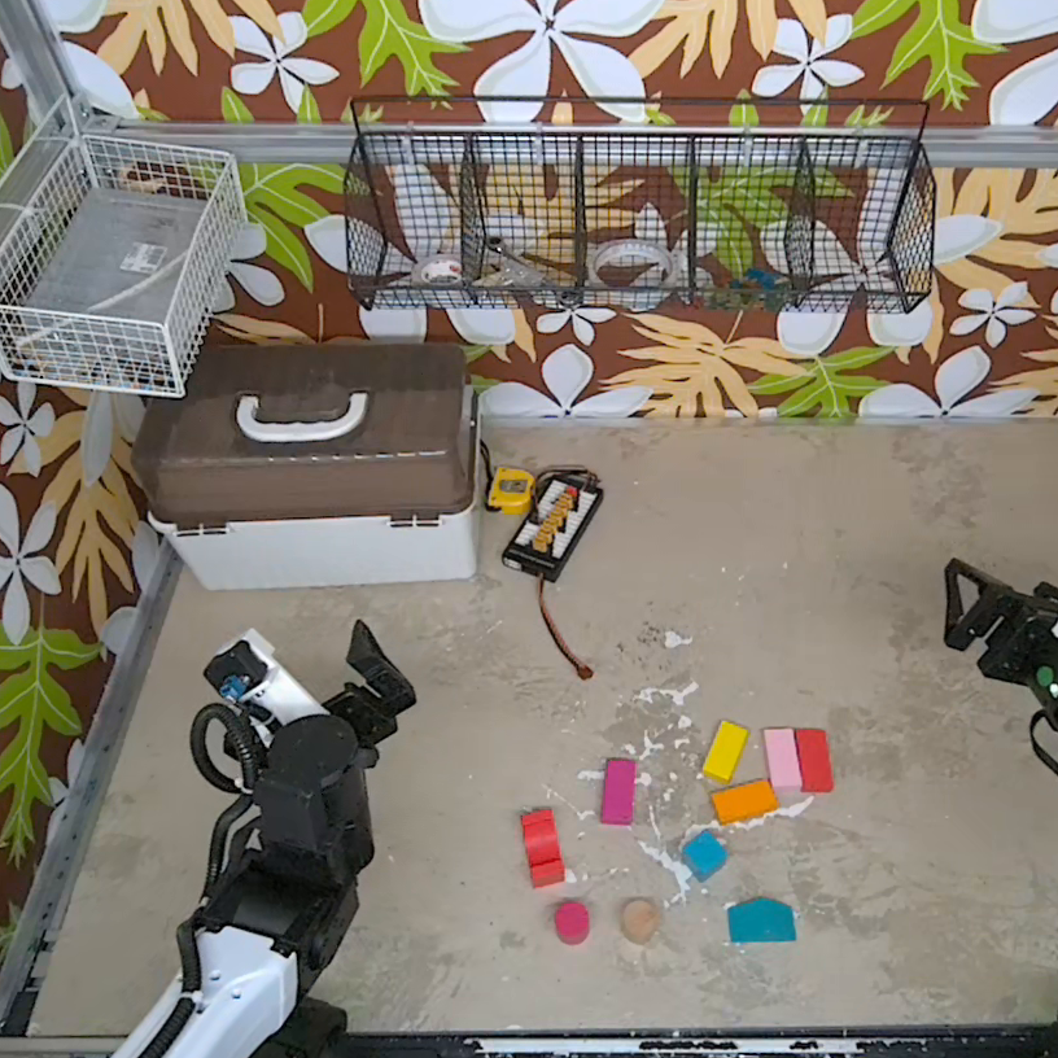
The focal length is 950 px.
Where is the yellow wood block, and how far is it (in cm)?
(726, 750), 93.9 cm
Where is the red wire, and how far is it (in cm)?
(585, 672), 100.0 cm
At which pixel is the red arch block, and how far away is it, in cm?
(543, 853), 87.8 cm
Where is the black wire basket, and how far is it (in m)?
(642, 205), 1.021 m
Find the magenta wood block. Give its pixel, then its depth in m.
(621, 788), 0.919 m
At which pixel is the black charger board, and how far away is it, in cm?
(545, 543), 108.5 cm
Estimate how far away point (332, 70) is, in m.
0.91
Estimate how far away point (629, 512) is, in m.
1.14
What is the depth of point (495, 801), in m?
0.92
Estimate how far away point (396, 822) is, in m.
0.88
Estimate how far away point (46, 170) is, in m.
0.87
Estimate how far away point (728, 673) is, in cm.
100.7
